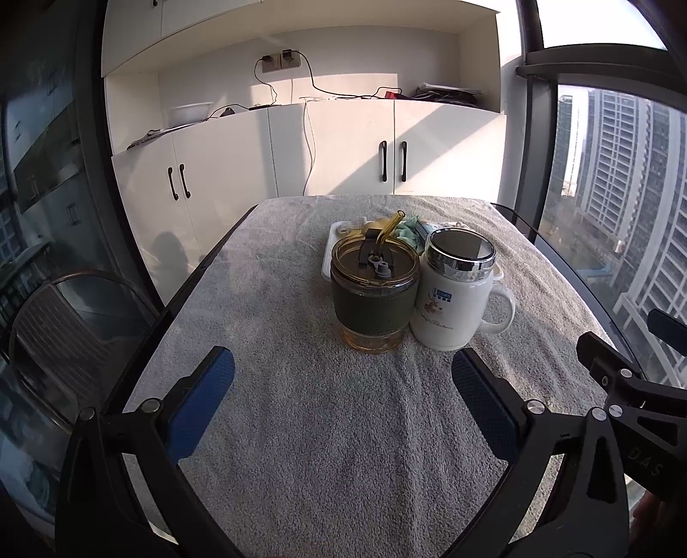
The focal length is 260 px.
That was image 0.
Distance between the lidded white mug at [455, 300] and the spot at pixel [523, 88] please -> 861 mm
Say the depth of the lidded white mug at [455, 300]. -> 243 mm
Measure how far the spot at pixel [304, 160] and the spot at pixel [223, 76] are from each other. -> 740 mm
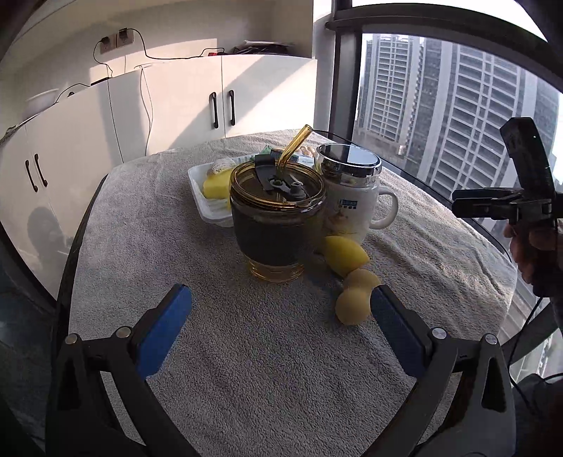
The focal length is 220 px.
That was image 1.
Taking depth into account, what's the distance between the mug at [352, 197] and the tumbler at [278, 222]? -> 90 mm
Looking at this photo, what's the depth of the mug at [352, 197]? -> 211 mm
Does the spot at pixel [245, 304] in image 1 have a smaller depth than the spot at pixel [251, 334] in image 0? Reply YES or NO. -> YES
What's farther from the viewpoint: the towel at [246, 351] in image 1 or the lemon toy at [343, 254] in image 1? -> The lemon toy
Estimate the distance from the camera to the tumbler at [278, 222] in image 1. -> 169 mm
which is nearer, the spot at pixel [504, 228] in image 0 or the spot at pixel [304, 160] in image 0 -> The spot at pixel [504, 228] in image 0
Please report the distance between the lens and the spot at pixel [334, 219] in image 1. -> 229 mm
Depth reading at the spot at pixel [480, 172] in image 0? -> 756 mm
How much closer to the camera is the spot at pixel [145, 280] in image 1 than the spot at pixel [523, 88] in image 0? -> 326 mm
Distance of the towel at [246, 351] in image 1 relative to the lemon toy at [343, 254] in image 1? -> 136 mm
